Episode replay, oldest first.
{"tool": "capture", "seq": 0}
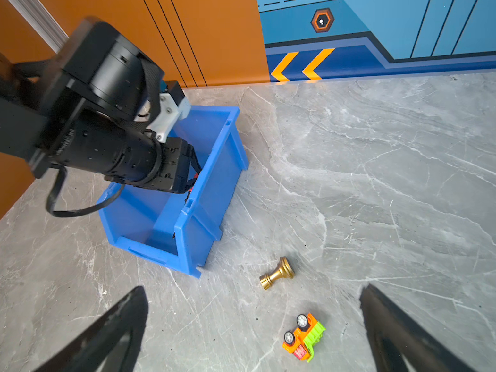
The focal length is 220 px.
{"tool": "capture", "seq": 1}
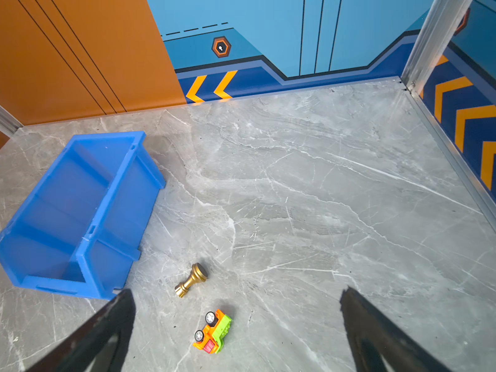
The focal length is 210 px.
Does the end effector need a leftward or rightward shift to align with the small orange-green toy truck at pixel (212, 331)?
left

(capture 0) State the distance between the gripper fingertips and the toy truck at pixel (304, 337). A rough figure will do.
203 mm

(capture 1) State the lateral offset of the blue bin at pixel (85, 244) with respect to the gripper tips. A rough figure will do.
187 mm left

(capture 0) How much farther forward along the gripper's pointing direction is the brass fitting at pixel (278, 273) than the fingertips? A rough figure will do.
144 mm

